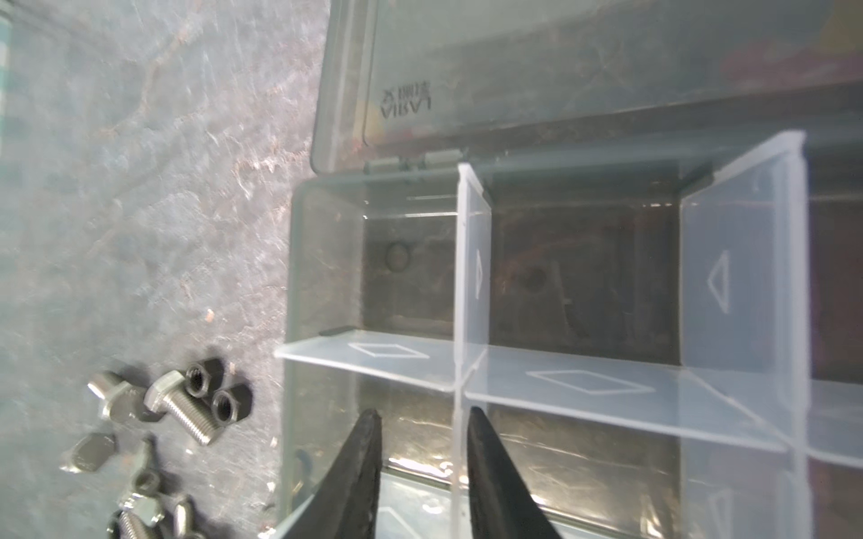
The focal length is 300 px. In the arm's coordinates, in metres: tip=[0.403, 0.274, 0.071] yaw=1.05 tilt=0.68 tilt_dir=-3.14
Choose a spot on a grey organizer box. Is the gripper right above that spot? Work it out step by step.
Grey organizer box: at (553, 261)
Where the gripper would land: (464, 383)
Offset right in the picture ~ 0.041 m
Offset up in the picture ~ 0.053 m
Picture right, in the arm's axes = (cos(yaw), sin(yaw)) = (cos(1.05), sin(1.05)) = (0.498, 0.867)
Picture up, in the arm's axes = (-sin(yaw), cos(yaw)) = (-0.867, 0.498)
Move = offset right * picture right + offset up * picture up = 0.041 * (0.498, 0.867) + 0.053 * (-0.867, 0.498) = (-0.026, 0.062) m
Target = tip + move = (0.403, 0.274) + (-0.026, 0.062) = (0.377, 0.336) m
Distance to move = sqrt((-0.026)**2 + 0.062**2) = 0.067 m
Lined up (within 0.02 m)? 0.067 >= 0.02, so no
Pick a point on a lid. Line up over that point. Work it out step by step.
Lid: at (490, 77)
Where the gripper would land: (464, 383)
Offset right in the picture ~ 0.017 m
Offset up in the picture ~ 0.138 m
Picture right, in the arm's axes = (cos(yaw), sin(yaw)) = (cos(1.05), sin(1.05)) = (0.498, 0.867)
Picture up, in the arm's axes = (-sin(yaw), cos(yaw)) = (-0.867, 0.498)
Move = offset right * picture right + offset up * picture up = 0.017 * (0.498, 0.867) + 0.138 * (-0.867, 0.498) = (-0.111, 0.083) m
Target = tip + move = (0.403, 0.274) + (-0.111, 0.083) = (0.292, 0.357) m
Distance to move = sqrt((-0.111)**2 + 0.083**2) = 0.139 m
Already lined up (within 0.02 m)? 0.139 >= 0.02, so no
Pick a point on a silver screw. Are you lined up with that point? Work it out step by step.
Silver screw: at (166, 397)
Where the gripper would land: (464, 383)
Offset right in the picture ~ -0.192 m
Offset up in the picture ~ -0.023 m
Picture right, in the arm's axes = (cos(yaw), sin(yaw)) = (cos(1.05), sin(1.05)) = (0.498, 0.867)
Picture up, in the arm's axes = (-sin(yaw), cos(yaw)) = (-0.867, 0.498)
Move = offset right * picture right + offset up * picture up = -0.192 * (0.498, 0.867) + (-0.023) * (-0.867, 0.498) = (-0.076, -0.178) m
Target = tip + move = (0.403, 0.274) + (-0.076, -0.178) = (0.327, 0.096) m
Distance to move = sqrt((-0.076)**2 + (-0.178)**2) = 0.194 m
Lined up (within 0.02 m)? 0.194 >= 0.02, so no
